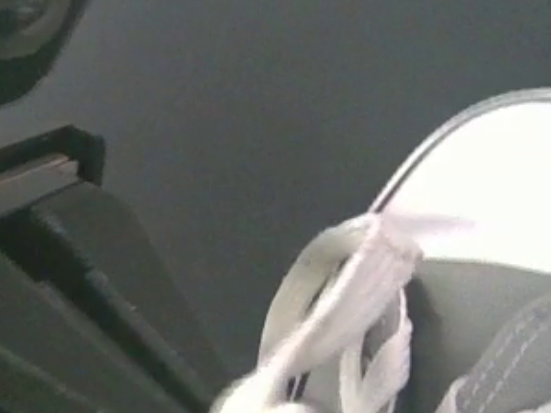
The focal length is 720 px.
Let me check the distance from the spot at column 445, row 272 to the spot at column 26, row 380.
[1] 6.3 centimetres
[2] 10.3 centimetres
[2] 10.3 centimetres
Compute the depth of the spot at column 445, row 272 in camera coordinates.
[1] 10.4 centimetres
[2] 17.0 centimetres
[2] 17.0 centimetres
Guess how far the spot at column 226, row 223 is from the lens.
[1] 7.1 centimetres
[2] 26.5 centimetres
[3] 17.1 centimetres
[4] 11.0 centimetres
[2] 26.5 centimetres
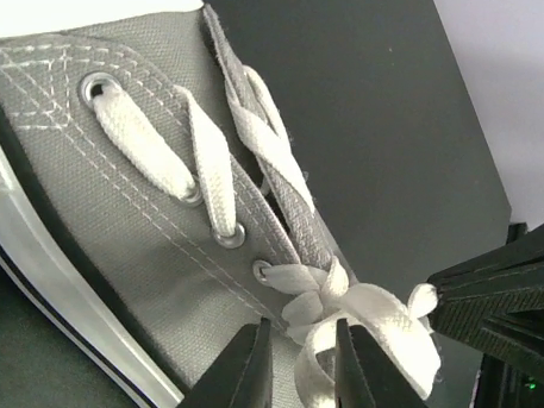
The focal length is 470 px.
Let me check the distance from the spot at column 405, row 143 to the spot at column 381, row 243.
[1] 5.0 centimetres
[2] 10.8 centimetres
[2] 10.8 centimetres
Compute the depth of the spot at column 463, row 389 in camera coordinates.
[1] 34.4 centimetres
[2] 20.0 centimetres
[1] 34.4 centimetres
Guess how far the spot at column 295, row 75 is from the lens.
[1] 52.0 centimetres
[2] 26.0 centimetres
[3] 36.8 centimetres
[2] 26.0 centimetres
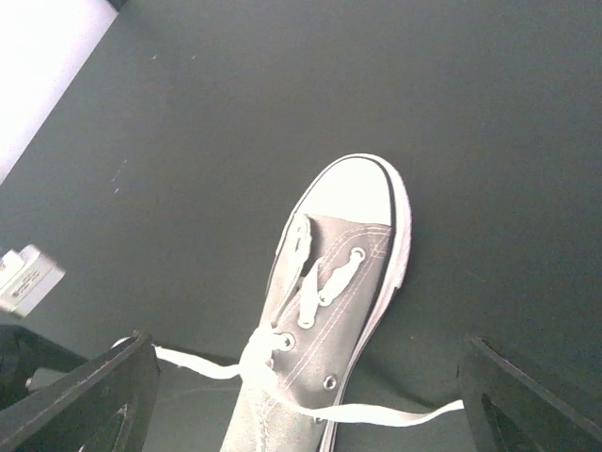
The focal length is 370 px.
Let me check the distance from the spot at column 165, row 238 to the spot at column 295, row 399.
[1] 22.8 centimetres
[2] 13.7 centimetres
[1] 22.8 centimetres
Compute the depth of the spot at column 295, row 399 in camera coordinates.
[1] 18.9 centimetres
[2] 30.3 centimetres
[1] 18.9 centimetres
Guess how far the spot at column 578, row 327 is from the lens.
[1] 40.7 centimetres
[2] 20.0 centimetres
[2] 20.0 centimetres
